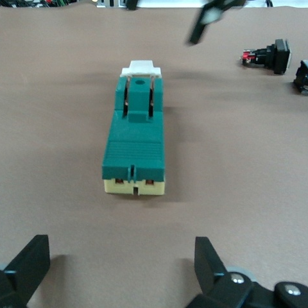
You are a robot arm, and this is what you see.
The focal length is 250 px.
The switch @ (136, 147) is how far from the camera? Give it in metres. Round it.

Roughly 0.18 metres.

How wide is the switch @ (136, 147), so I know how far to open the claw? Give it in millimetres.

Roughly 42 millimetres.

